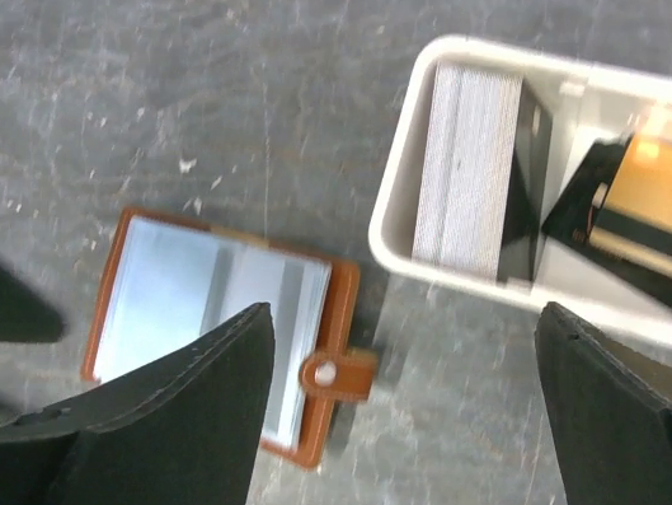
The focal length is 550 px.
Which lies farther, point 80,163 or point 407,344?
point 80,163

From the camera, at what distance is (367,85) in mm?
297

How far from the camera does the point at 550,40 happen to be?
266mm

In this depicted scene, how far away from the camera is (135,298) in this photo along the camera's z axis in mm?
318

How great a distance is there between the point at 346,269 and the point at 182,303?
99 millimetres

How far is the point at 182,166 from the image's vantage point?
0.33 m

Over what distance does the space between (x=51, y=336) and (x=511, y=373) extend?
0.21 m

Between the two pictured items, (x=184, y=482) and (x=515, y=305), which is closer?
(x=184, y=482)

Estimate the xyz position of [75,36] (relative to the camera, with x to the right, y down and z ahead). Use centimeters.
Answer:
(-16.0, -13.4, 36.4)

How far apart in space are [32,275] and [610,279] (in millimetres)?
333

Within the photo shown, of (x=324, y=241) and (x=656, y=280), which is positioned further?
(x=324, y=241)

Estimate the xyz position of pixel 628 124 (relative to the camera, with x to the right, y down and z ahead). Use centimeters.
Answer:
(12.9, -5.7, 22.8)

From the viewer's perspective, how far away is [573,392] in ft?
0.36

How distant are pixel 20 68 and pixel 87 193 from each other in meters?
0.10

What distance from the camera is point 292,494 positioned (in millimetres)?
295

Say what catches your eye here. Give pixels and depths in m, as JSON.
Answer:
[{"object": "white oblong tray", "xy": [393, 199], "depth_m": 0.227}]

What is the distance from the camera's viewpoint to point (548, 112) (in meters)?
0.25

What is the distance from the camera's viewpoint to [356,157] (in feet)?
0.97
